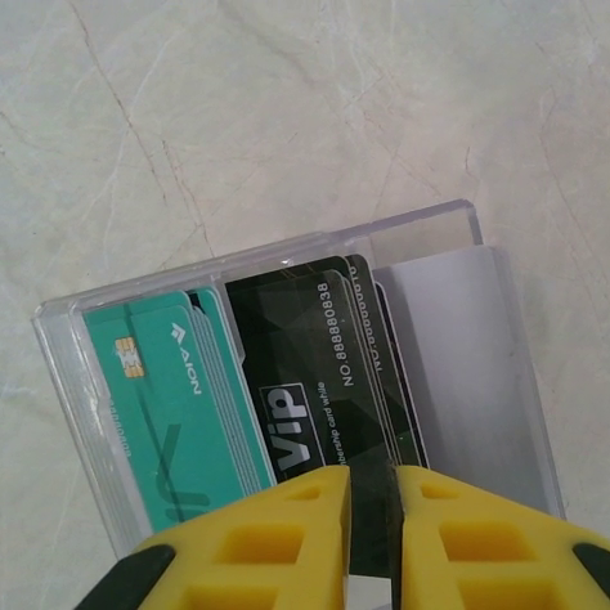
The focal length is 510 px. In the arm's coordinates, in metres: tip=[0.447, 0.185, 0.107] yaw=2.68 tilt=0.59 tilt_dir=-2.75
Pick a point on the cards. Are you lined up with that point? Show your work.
Cards: pixel (164, 404)
Where the gripper would land: (310, 438)
Error right in the picture ~ -0.034 m
Error up in the picture ~ 0.009 m
Picture right, in the arm's axes = (cos(yaw), sin(yaw)) = (cos(2.68), sin(2.68)) = (-0.895, 0.445)
Picture up, in the arm's axes = (-sin(yaw), cos(yaw)) = (-0.445, -0.895)
Move = error right * picture right + error up * picture up = -0.034 * (-0.895, 0.445) + 0.009 * (-0.445, -0.895) = (0.026, -0.023) m
Goal = tip + move = (0.447, 0.185) + (0.026, -0.023) = (0.473, 0.162) m
Length of the move = sqrt(0.026**2 + (-0.023)**2) = 0.035 m
Lined up (within 0.02 m)? 0.035 >= 0.02, so no
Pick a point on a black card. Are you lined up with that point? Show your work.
Black card: pixel (319, 364)
Where the gripper would land: (310, 438)
Error right in the picture ~ 0.001 m
Error up in the picture ~ 0.020 m
Picture right, in the arm's axes = (cos(yaw), sin(yaw)) = (cos(2.68), sin(2.68)) = (-0.895, 0.445)
Picture up, in the arm's axes = (-sin(yaw), cos(yaw)) = (-0.445, -0.895)
Move = error right * picture right + error up * picture up = 0.001 * (-0.895, 0.445) + 0.020 * (-0.445, -0.895) = (-0.010, -0.017) m
Goal = tip + move = (0.447, 0.185) + (-0.010, -0.017) = (0.437, 0.168) m
Length of the move = sqrt((-0.010)**2 + (-0.017)**2) = 0.01972 m
Lined up (within 0.02 m)? 0.01972 < 0.02, so yes
